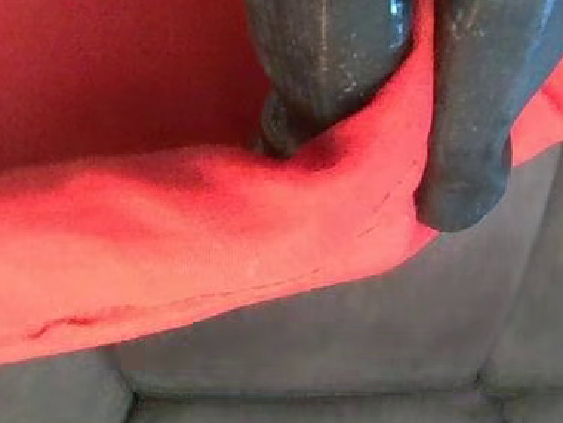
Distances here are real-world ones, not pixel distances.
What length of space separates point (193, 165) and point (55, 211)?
1.8 cm

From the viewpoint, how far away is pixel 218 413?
30.04 inches

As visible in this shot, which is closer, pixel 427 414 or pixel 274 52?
pixel 274 52

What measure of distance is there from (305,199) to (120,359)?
2.309ft

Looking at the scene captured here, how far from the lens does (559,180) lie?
490mm

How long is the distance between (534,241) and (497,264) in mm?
42

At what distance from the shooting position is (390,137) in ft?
0.21

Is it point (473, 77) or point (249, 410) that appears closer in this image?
point (473, 77)

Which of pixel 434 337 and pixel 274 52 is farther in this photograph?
pixel 434 337

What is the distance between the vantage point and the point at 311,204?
6.6cm

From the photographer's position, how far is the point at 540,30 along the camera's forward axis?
0.05 metres

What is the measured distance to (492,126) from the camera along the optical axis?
0.212 feet

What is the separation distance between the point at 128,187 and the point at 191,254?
11 mm

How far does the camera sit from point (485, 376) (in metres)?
0.76

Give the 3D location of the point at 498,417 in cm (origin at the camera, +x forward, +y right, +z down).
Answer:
(75.4, 28.9, 27.6)

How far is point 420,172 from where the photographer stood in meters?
0.07

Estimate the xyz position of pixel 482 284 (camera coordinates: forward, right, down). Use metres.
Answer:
(0.574, 0.203, 0.074)

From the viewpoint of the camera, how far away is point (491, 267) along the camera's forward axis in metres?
0.56

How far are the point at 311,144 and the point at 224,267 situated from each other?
1.8 centimetres

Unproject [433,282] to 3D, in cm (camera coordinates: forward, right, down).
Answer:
(56.2, 14.9, 7.0)
